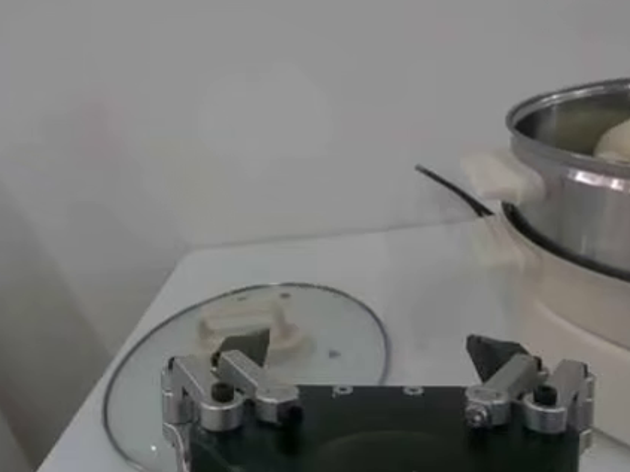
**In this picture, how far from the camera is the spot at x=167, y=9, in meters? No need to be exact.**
0.61 meters

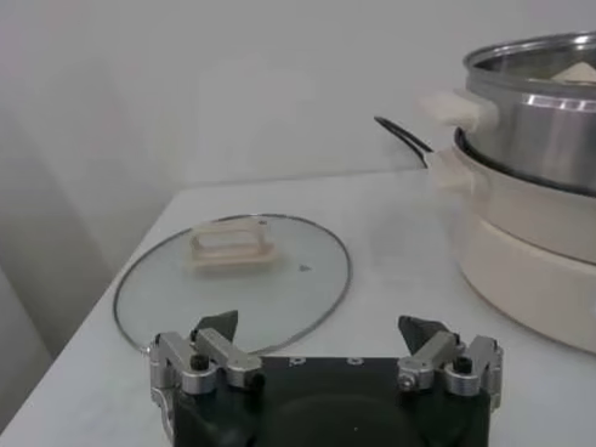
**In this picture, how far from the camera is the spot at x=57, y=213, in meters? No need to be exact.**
0.77 meters

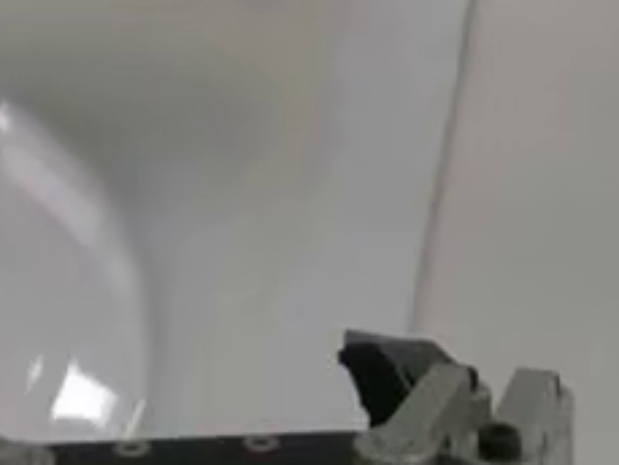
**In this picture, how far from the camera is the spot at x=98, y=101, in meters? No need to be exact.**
0.53 meters

